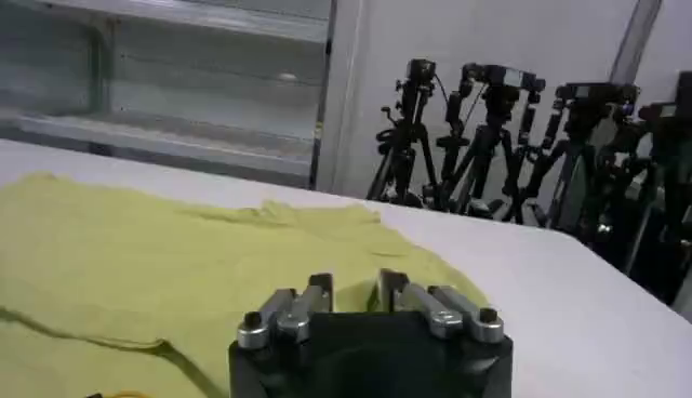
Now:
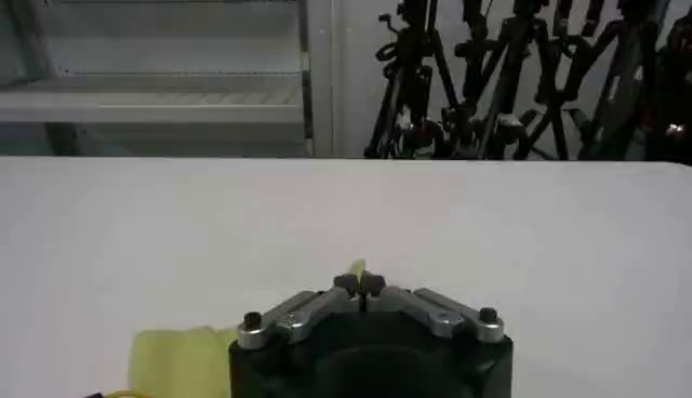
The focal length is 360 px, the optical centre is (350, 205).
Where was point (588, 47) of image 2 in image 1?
[545, 156]
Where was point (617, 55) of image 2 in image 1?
[565, 166]
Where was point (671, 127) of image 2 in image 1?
[601, 226]
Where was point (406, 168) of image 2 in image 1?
[375, 205]
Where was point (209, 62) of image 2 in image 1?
[239, 120]
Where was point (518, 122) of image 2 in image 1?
[486, 207]
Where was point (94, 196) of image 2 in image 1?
[167, 186]
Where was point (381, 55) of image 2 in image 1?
[380, 137]
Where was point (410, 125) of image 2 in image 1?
[395, 194]
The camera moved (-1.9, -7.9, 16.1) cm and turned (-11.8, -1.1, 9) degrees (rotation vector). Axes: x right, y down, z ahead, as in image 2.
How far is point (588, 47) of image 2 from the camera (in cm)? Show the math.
Match in image 1: (545, 156)
Lens distortion: small
With the camera's turn undone = (545, 156) rotated by (11.8, 1.1, -9) degrees = (549, 43)
Shift in x = 549 - 588 = -39 px
Pixels from centre = 549 - 350 = 199 px
Depth = (focal length · move right - pixels from centre · move ahead) / shift = (360 · (-1.9) - 199 · 16.1) / (-39) = (-684 - 3203.9) / (-39) = -3887.9 / (-39) = 99.7 cm
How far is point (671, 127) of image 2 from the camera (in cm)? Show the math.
Match in image 1: (601, 226)
Lens distortion: small
With the camera's turn undone = (601, 226) rotated by (11.8, 1.1, -9) degrees = (611, 110)
Shift in x = 611 - 671 = -60 px
Pixels from centre = 611 - 350 = 261 px
Depth = (focal length · move right - pixels from centre · move ahead) / shift = (360 · (-1.9) - 261 · 16.1) / (-60) = (-684 - 4202.1) / (-60) = -4886.1 / (-60) = 81.4 cm
